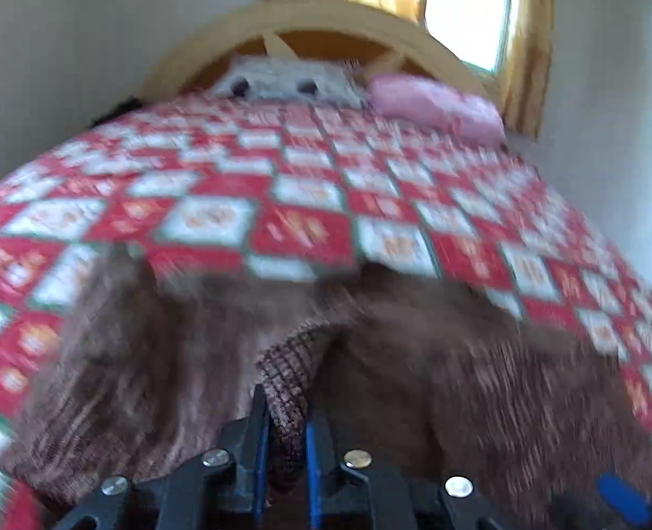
Prompt: Quick one: how much further out is pixel (x=90, y=106) than pixel (x=286, y=519)? Round it.
Response: 50 in

Prompt: How much farther off is pixel (x=547, y=326) than pixel (x=252, y=377)? Round it.
Response: 3 in

Prompt: Which of the two, pixel (x=204, y=479) or pixel (x=218, y=371), is further from the camera?
Response: pixel (x=218, y=371)

Prompt: What's the camera's distance to pixel (x=484, y=386)? Round it.
Response: 8 in

